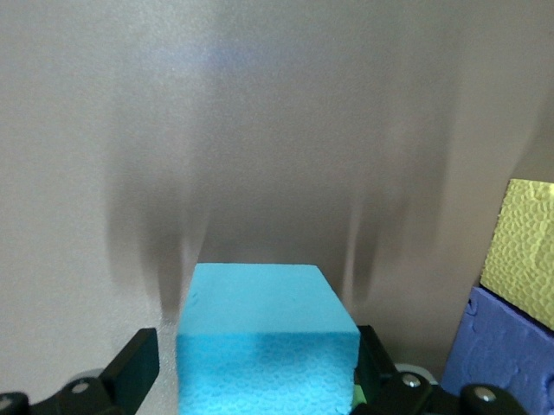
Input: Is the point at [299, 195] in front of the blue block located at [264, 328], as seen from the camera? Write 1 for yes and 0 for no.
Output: 0
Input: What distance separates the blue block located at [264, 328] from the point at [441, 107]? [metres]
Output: 0.130
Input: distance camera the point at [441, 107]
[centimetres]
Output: 15.8
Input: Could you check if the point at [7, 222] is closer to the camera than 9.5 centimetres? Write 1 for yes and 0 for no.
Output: 0
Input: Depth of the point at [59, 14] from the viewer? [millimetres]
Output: 133
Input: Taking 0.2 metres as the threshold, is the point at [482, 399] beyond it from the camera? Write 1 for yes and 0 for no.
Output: 0
